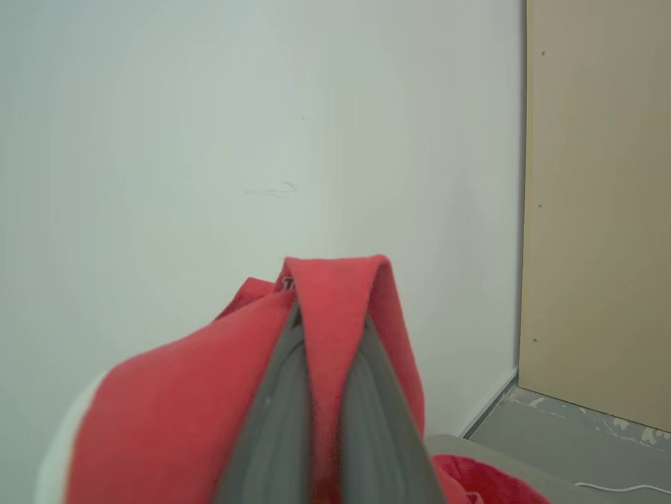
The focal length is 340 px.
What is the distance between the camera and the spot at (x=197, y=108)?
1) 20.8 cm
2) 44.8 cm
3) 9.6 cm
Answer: 2
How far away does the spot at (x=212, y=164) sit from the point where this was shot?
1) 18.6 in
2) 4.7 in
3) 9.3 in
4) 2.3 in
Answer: 1
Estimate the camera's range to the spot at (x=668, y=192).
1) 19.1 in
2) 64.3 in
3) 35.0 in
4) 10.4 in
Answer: 3
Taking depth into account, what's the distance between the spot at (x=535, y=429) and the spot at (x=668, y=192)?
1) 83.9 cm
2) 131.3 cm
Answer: 1
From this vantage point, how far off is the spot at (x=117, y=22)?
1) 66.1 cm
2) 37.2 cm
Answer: 2
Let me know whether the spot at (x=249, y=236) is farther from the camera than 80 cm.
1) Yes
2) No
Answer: 2
